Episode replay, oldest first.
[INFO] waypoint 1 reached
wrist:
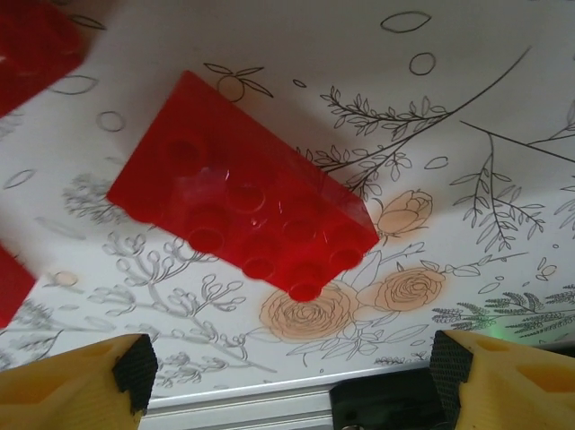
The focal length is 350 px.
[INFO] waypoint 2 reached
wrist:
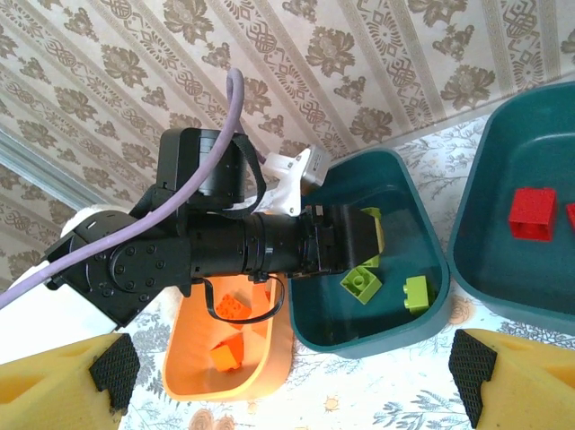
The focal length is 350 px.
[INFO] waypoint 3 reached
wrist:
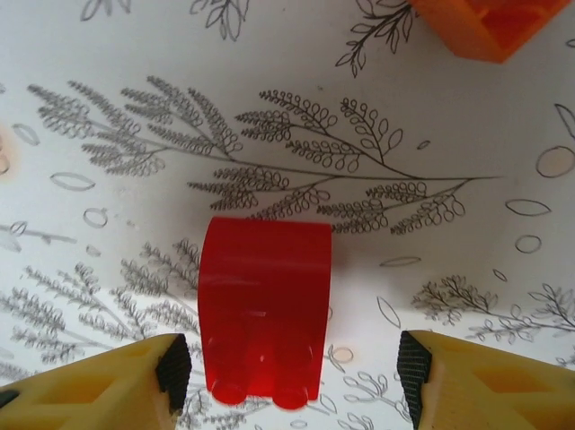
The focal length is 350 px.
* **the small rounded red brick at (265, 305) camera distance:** 0.08 metres
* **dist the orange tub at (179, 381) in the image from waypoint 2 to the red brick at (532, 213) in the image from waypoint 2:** 0.43 metres
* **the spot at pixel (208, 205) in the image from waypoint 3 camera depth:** 0.09 metres
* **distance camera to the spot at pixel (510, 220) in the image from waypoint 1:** 0.12 metres
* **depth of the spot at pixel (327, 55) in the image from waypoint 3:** 0.07 metres
